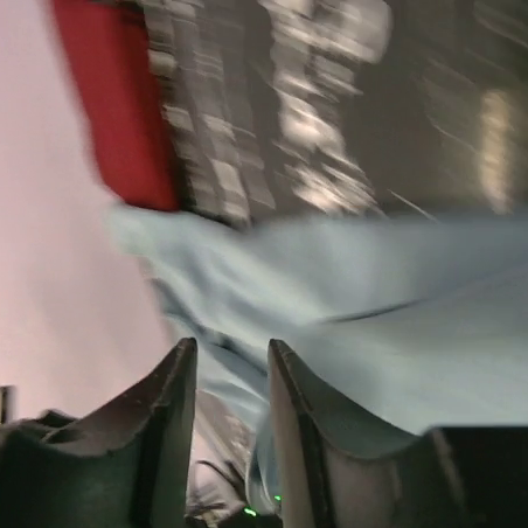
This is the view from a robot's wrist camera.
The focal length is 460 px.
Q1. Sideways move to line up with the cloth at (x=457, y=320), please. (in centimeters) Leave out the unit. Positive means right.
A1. 8.1

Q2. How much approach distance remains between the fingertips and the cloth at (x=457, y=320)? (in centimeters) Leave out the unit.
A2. 1.4

